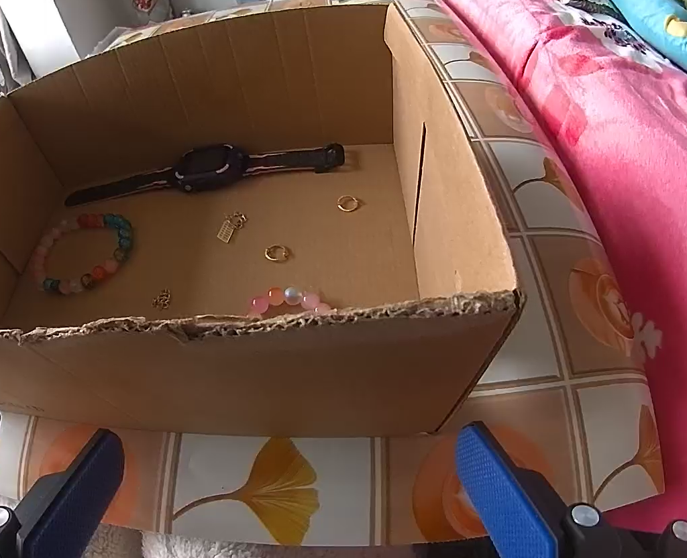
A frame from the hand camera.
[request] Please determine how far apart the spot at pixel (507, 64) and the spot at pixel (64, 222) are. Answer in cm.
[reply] 49.9
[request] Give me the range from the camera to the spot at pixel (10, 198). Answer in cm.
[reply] 23.6
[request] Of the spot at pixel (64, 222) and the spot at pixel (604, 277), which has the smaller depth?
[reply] spot at pixel (604, 277)
